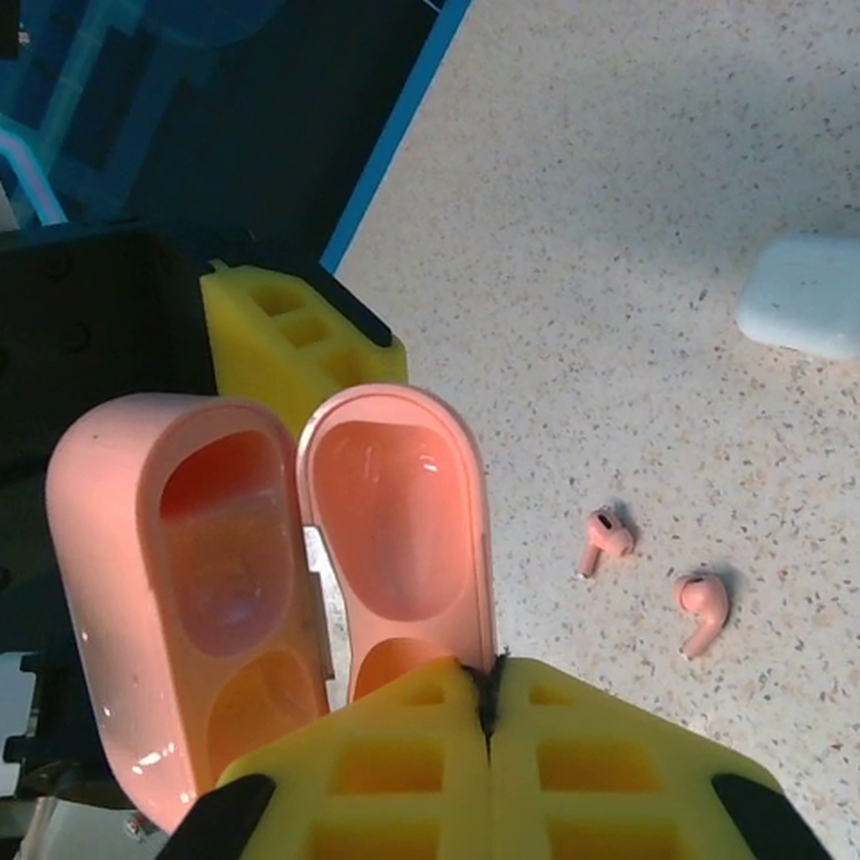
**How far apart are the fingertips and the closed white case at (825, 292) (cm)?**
From the fingertips, the distance to the closed white case at (825, 292) comes to 21.6 cm.

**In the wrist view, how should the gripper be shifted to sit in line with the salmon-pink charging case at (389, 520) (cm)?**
Aiming the tool tip at the salmon-pink charging case at (389, 520) without moving forward requires 1.3 cm left and 2.5 cm up.

